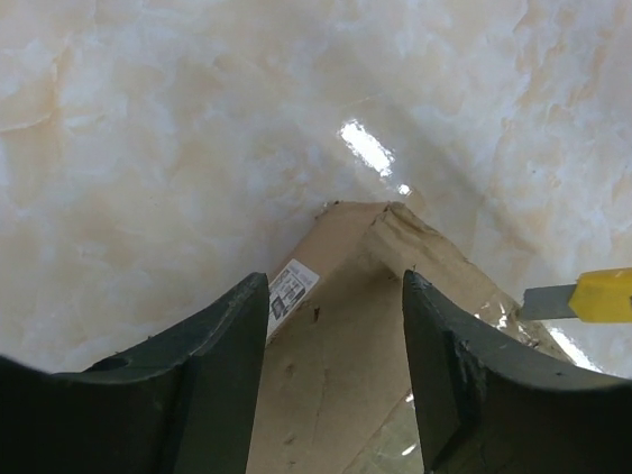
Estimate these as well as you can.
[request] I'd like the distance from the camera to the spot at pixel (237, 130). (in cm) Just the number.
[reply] 24.2
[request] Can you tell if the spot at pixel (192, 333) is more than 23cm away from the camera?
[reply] No
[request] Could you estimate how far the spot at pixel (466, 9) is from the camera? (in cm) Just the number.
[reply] 25.8
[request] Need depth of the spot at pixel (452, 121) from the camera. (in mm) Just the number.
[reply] 262
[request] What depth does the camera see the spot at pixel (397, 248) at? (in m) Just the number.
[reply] 0.153
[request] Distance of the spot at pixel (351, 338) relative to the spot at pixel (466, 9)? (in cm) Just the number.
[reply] 21.8
